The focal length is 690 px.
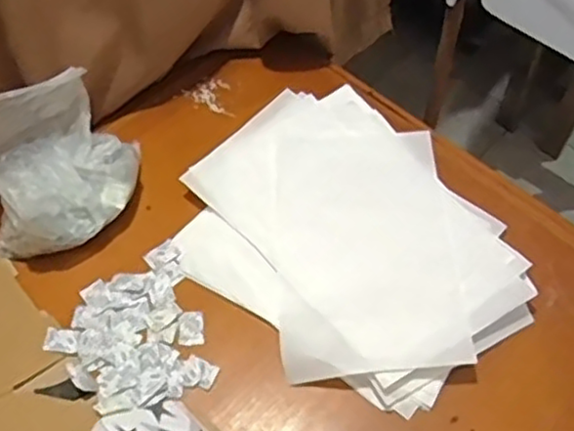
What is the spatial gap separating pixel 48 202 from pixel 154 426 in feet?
1.103

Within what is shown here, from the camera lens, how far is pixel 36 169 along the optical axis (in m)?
0.848

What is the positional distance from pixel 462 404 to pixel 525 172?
132.9 cm

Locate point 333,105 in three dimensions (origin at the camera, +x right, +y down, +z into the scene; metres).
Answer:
(0.067, -0.160, 0.991)

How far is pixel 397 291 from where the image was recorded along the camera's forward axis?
825mm

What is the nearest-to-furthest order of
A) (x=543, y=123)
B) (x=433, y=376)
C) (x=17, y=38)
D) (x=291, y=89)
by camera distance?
(x=433, y=376)
(x=17, y=38)
(x=291, y=89)
(x=543, y=123)

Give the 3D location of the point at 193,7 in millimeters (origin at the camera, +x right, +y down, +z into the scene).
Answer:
(-125, -279, 927)

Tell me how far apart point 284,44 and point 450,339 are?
0.545m

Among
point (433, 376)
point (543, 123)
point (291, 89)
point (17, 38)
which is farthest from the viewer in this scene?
point (543, 123)

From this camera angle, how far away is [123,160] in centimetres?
89.6

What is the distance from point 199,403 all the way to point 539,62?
4.470ft

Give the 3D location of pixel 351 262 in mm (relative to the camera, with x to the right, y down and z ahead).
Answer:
(81, 58, 853)

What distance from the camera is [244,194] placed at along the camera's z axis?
2.948 ft

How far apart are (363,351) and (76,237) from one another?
37.6 centimetres

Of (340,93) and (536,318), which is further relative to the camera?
(340,93)

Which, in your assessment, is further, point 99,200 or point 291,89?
point 291,89

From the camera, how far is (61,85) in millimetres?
879

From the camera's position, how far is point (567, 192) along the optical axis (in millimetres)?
1928

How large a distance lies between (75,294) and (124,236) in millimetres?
97

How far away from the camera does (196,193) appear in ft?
2.936

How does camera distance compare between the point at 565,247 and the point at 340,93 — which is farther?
the point at 340,93

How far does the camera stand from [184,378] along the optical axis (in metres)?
0.785

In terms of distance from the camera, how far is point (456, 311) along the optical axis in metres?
0.797
